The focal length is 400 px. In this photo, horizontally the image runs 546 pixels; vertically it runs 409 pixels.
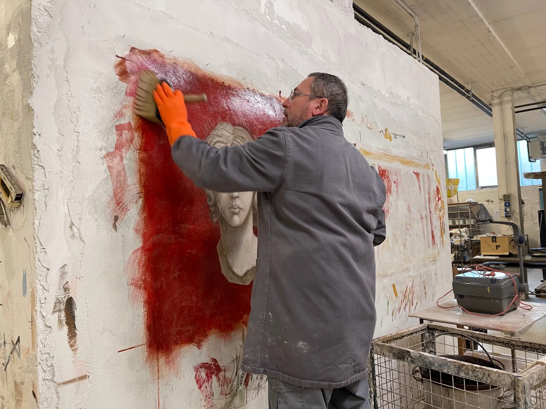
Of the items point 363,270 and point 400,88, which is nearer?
point 363,270

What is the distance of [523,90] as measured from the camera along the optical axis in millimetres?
7766

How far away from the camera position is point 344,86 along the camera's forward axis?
5.26 feet

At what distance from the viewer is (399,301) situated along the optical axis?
2816 millimetres

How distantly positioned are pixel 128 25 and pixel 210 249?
0.87 metres

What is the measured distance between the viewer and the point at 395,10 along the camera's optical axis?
4.54 meters

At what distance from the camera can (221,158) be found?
122cm

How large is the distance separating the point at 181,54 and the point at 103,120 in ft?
1.47

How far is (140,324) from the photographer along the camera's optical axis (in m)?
1.35

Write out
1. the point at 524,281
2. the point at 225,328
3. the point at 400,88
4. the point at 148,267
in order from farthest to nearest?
the point at 524,281 > the point at 400,88 > the point at 225,328 > the point at 148,267

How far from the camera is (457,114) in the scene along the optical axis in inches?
361

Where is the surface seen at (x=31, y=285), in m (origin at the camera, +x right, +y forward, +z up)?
(-0.70, 1.15, -0.23)

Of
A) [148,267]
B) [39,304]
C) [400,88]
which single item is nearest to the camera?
[39,304]

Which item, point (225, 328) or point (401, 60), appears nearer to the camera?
point (225, 328)

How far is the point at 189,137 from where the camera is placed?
1.27m

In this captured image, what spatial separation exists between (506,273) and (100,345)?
2.63 meters

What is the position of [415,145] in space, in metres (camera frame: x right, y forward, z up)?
(1.19, 3.32, 0.50)

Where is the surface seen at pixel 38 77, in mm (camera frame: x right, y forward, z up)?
(-690, 1164, 373)

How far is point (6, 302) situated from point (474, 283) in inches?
99.7

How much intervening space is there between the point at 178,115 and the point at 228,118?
401 mm

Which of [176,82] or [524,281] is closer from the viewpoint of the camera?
[176,82]

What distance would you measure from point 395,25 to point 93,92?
4.56m

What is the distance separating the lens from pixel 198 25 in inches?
63.5
